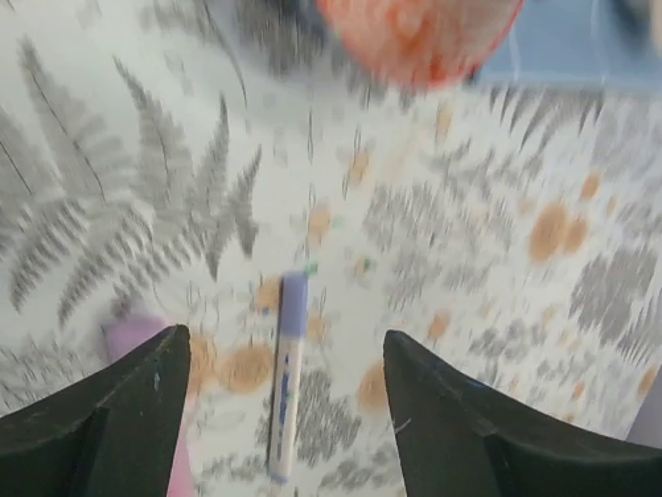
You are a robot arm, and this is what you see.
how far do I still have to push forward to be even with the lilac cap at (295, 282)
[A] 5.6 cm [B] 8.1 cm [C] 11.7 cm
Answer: B
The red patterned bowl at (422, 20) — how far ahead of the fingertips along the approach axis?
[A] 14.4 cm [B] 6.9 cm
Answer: A
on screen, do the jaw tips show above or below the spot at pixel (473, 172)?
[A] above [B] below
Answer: B
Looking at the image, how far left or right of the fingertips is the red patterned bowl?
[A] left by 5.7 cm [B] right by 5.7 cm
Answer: B
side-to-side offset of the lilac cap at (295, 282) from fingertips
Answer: right by 0.4 cm
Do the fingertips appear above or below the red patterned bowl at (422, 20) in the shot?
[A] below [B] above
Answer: A
